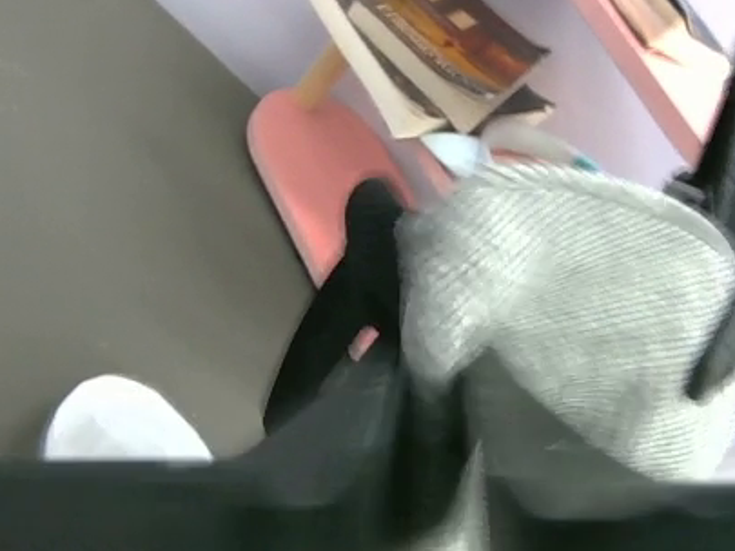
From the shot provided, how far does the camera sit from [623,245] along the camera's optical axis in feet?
0.449

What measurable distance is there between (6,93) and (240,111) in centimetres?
22.4

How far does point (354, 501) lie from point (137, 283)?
52.9 centimetres

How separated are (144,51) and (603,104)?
1.507 feet

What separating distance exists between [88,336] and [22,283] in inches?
2.22

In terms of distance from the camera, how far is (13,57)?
0.609m

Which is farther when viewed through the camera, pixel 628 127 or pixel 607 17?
pixel 628 127

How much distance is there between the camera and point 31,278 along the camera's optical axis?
51.6 cm

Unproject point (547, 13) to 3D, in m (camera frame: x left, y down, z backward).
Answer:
(-0.175, -0.255, -0.669)

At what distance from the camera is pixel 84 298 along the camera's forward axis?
0.531 m

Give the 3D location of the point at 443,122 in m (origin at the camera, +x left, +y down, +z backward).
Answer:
(-0.058, -0.116, -0.532)

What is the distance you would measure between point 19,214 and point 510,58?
0.419 metres

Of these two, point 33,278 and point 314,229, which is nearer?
point 33,278

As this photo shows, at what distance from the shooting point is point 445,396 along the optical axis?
11.9 cm

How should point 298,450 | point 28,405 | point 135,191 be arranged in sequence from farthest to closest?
point 135,191, point 28,405, point 298,450

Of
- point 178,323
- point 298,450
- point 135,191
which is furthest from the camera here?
point 135,191

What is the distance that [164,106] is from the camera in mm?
681

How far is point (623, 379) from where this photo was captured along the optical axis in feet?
0.489

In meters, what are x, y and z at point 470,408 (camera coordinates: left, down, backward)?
(-0.015, 0.019, -0.099)

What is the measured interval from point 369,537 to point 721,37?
683mm

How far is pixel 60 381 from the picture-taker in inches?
19.27

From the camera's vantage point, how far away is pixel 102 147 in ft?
2.006

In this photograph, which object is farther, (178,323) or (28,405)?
(178,323)
